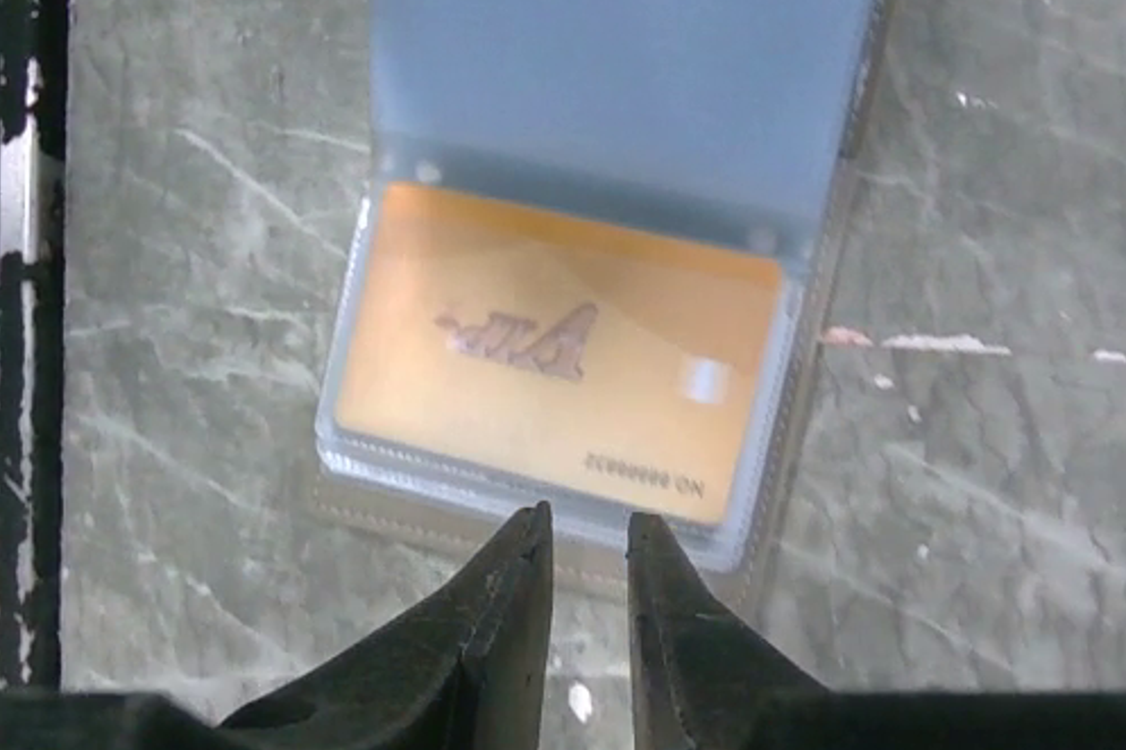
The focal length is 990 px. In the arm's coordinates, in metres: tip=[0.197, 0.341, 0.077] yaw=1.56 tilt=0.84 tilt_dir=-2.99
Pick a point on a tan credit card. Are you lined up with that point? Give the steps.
Tan credit card: at (560, 336)
Going straight down, the gripper lands at: (643, 492)
Gap right in the image ~ -0.016 m
Gap up in the image ~ 0.032 m
Image right, in the arm's axes = (cos(yaw), sin(yaw)) = (cos(1.56), sin(1.56)) = (0.011, 1.000)
Image up, in the arm's axes = (-sin(yaw), cos(yaw)) = (-1.000, 0.011)
Move = gap right * image right + gap up * image up = -0.016 * (0.011, 1.000) + 0.032 * (-1.000, 0.011) = (-0.032, -0.016) m
Goal = tip + move = (0.197, 0.341) + (-0.032, -0.016) = (0.165, 0.325) m
Distance to move = sqrt((-0.032)**2 + (-0.016)**2) = 0.036 m
Lined up (within 0.02 m)? 0.036 >= 0.02, so no
